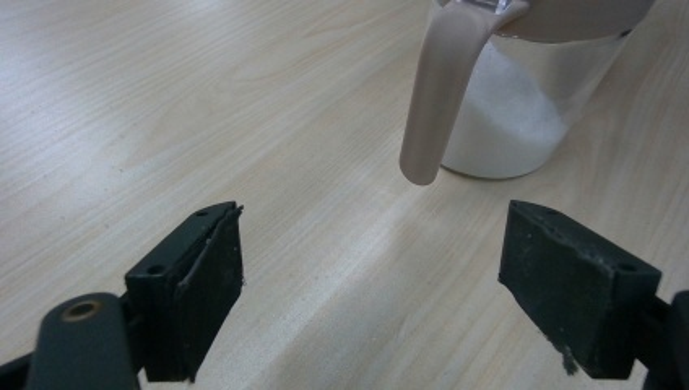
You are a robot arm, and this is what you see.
range to pixel (173, 317): 6 cm
pixel (520, 353) z distance from camera: 13 cm
distance camera to pixel (54, 231): 17 cm
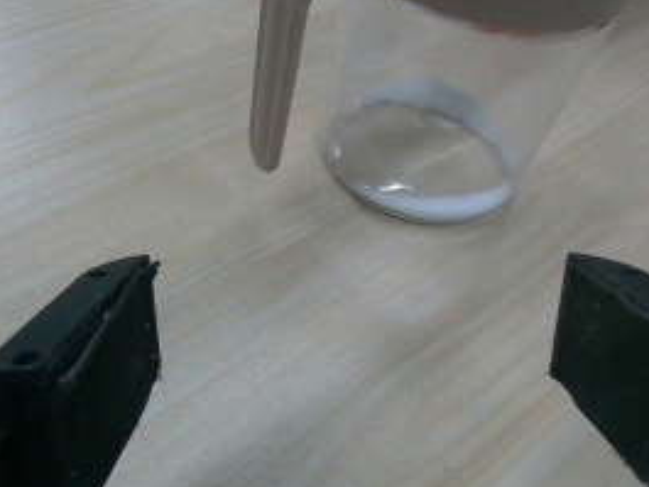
range to pixel (415, 346): 16 cm
pixel (571, 113) z distance from camera: 25 cm
distance camera to pixel (645, 390): 8 cm
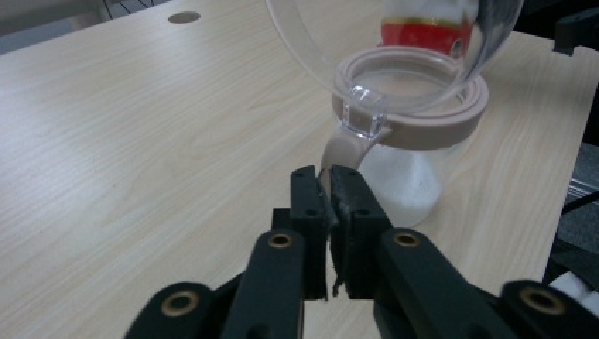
range to pixel (488, 266): 19 cm
pixel (88, 307) z distance from camera: 17 cm
distance camera to pixel (574, 96): 32 cm
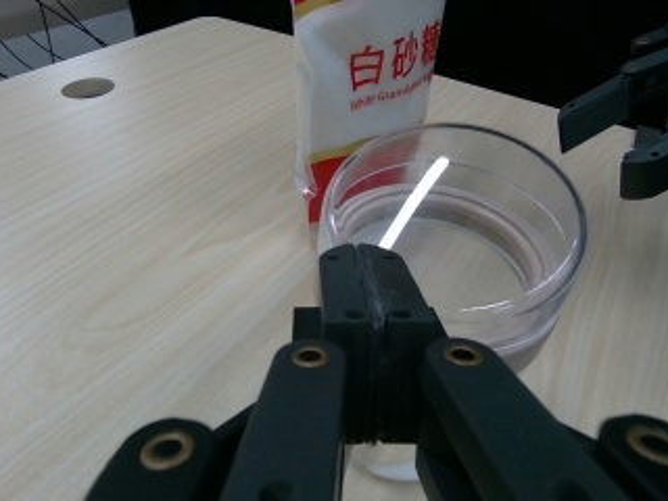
range to pixel (205, 366): 22 cm
pixel (5, 155) z distance from camera: 35 cm
distance camera to pixel (627, 301): 27 cm
